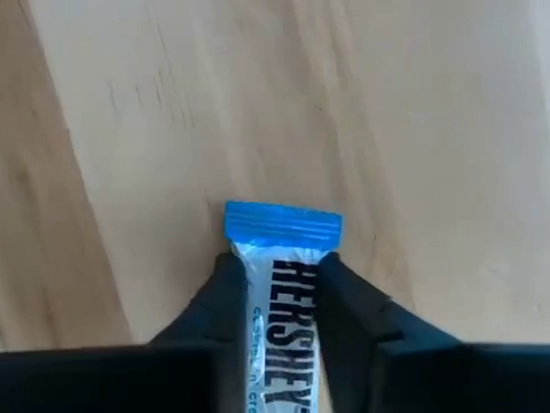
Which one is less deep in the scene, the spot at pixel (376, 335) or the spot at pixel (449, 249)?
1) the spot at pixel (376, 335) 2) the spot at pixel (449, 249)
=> 1
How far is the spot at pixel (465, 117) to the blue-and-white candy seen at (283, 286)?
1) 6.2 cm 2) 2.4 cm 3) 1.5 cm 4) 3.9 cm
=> 1
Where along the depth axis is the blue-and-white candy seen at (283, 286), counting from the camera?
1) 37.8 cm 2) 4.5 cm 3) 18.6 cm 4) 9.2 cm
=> 4
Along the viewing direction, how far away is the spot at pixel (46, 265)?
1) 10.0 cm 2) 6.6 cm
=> 1
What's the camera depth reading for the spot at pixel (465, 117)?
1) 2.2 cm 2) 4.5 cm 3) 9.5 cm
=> 3
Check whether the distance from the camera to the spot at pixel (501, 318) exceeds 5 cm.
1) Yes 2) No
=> 1
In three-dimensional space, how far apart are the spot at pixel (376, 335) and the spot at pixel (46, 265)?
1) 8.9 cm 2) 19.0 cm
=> 1
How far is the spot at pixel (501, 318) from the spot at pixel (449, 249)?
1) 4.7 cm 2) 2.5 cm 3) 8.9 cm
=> 2
